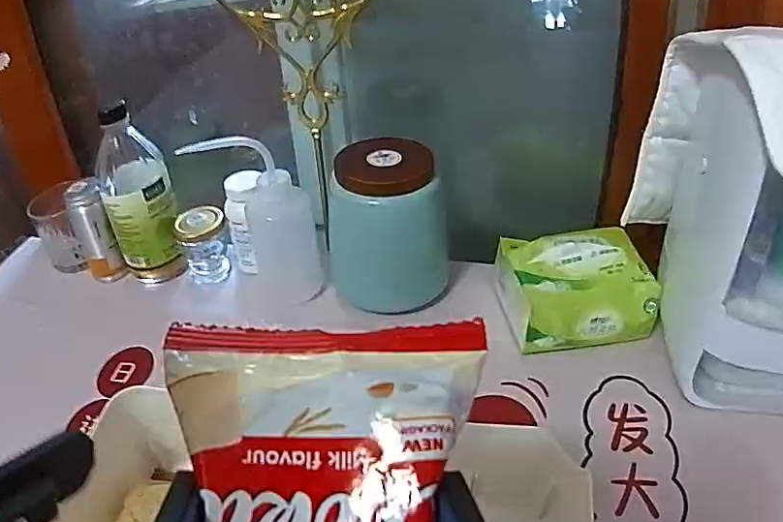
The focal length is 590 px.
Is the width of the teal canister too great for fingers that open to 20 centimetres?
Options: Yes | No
No
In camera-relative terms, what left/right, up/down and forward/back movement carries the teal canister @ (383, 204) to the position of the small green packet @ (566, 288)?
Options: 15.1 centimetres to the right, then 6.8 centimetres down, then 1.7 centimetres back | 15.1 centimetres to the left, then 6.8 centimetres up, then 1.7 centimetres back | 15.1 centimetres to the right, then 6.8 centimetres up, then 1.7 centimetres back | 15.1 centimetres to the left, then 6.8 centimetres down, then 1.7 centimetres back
15.1 centimetres to the right, then 6.8 centimetres down, then 1.7 centimetres back
